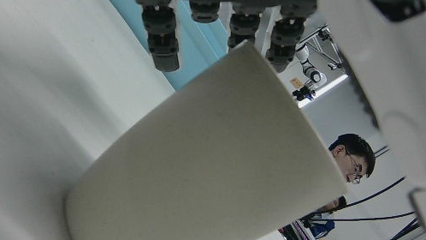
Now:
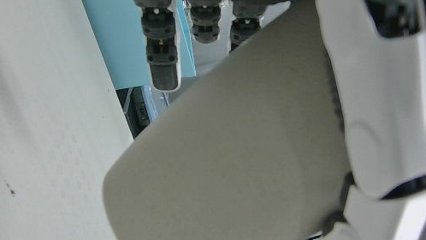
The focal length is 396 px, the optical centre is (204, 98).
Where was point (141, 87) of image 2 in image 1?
hidden
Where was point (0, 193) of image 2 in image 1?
hidden
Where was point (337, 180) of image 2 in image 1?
out of view
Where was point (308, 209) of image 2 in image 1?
out of view
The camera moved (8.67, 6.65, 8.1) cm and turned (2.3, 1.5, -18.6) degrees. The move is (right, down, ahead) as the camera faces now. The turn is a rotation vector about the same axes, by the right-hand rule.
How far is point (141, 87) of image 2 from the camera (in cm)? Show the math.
In image 1: hidden, so can't triangulate
Estimated depth ≈ 74.1 cm
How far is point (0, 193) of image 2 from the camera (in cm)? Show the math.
In image 1: hidden, so can't triangulate
Estimated depth ≈ 25.5 cm
